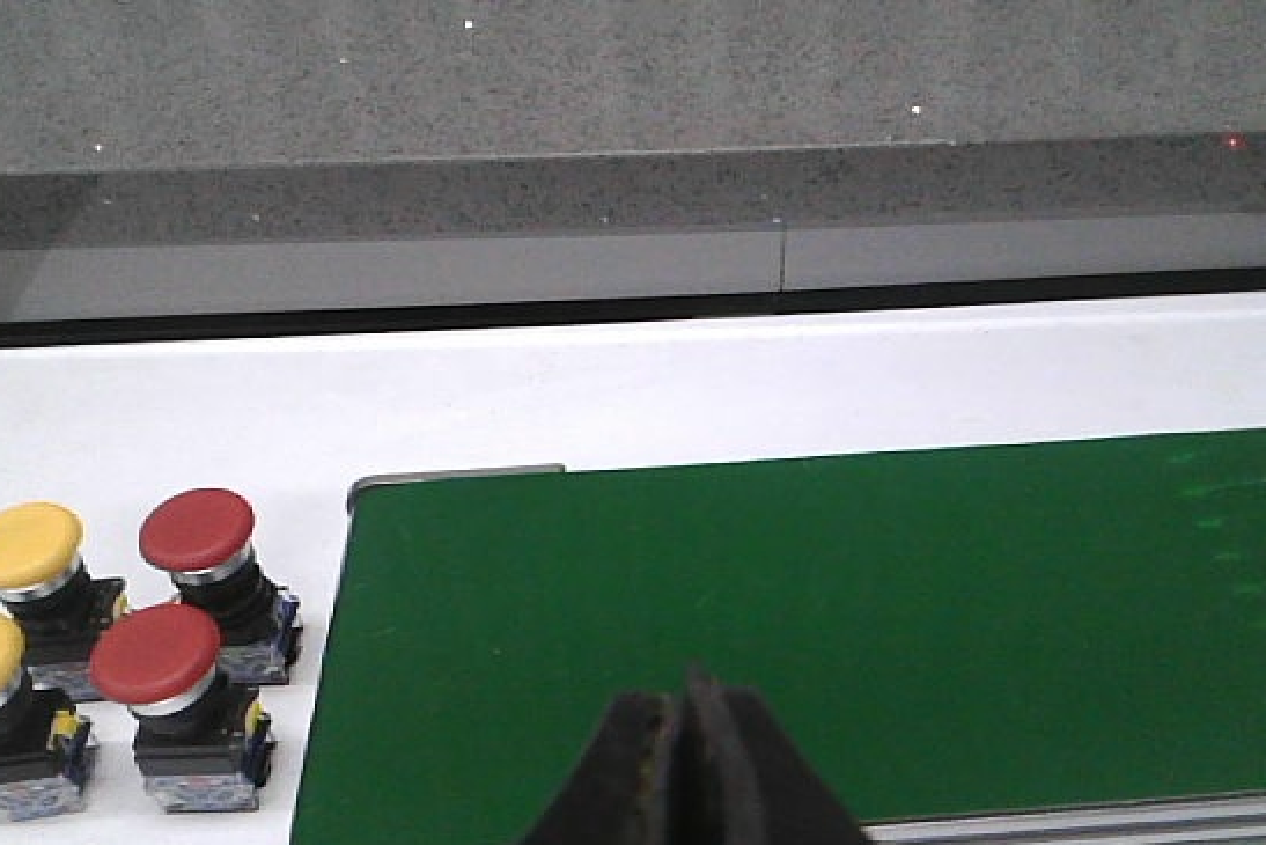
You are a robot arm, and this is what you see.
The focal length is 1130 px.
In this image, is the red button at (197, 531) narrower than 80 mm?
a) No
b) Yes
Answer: b
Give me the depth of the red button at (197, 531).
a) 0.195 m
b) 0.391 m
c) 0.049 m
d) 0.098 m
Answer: b
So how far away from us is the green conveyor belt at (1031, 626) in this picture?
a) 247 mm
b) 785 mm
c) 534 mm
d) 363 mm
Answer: d
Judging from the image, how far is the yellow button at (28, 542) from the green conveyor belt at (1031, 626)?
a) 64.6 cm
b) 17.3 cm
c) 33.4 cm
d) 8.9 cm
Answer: c
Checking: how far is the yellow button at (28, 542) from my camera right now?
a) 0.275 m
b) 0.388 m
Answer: b
